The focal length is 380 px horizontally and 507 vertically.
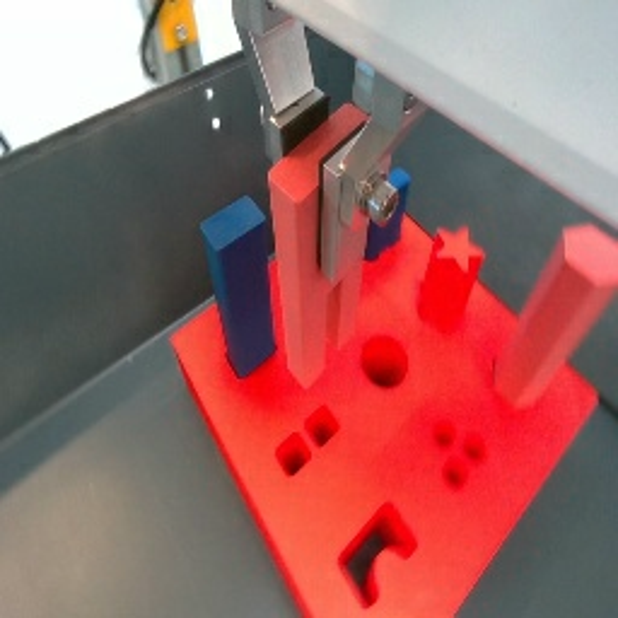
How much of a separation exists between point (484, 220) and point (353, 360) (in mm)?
198

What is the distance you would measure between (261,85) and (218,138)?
0.746 feet

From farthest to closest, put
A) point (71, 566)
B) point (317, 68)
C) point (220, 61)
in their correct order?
1. point (317, 68)
2. point (220, 61)
3. point (71, 566)

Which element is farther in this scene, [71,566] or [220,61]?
[220,61]

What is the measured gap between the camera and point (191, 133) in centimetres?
31.9

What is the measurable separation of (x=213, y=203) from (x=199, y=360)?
0.122 m

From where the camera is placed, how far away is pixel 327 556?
0.724 ft

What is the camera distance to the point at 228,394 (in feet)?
0.895

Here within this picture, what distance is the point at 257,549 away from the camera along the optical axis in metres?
0.268

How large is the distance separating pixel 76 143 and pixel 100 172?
0.070 ft

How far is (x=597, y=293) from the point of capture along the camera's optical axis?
0.193m

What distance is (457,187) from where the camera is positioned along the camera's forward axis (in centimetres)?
39.6

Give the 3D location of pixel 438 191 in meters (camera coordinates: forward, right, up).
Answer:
(0.409, 0.148, 0.096)

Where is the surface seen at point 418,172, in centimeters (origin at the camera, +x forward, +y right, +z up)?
(42.3, 13.2, 11.5)

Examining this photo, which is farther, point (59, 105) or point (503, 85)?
point (59, 105)

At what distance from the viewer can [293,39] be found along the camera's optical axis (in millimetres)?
122

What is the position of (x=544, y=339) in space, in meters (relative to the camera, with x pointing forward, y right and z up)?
(0.225, 0.146, -0.014)

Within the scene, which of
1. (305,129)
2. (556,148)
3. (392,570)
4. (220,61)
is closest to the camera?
(556,148)

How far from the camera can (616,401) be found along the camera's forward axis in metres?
0.311

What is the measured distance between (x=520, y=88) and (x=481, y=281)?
13.72 inches

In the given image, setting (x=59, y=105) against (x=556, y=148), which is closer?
(x=556, y=148)

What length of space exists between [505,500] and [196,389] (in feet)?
0.702

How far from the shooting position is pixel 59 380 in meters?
0.317
